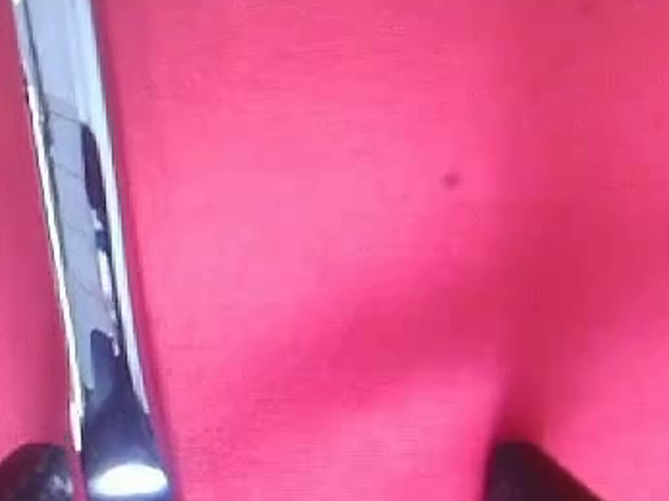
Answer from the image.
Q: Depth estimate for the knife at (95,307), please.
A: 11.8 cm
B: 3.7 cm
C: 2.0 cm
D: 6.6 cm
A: A
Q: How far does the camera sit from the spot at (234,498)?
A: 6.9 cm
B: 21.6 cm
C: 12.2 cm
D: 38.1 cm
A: C
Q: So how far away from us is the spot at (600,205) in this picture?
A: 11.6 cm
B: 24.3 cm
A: A
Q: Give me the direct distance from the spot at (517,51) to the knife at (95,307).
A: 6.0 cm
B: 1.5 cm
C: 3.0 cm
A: A
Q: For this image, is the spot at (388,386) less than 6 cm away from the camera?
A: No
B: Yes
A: A
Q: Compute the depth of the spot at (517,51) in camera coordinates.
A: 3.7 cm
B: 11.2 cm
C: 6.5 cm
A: B
